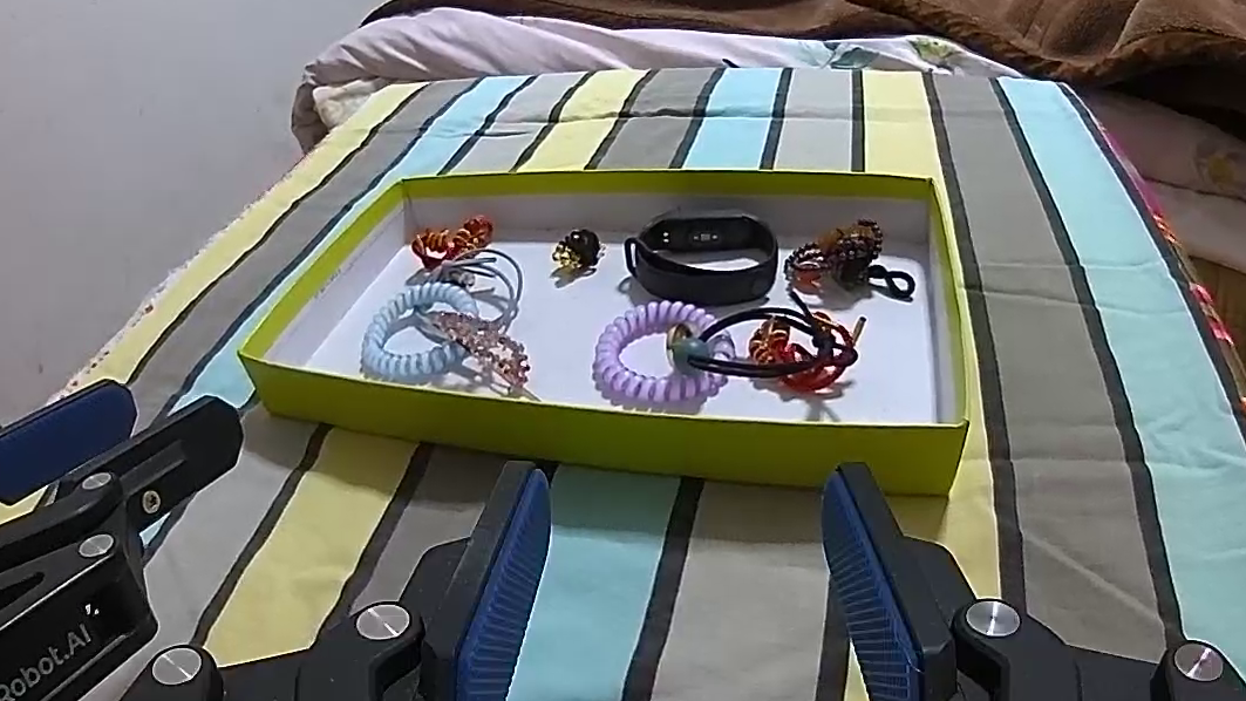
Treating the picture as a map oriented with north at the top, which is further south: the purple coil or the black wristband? The purple coil.
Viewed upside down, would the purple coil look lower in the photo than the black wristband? No.
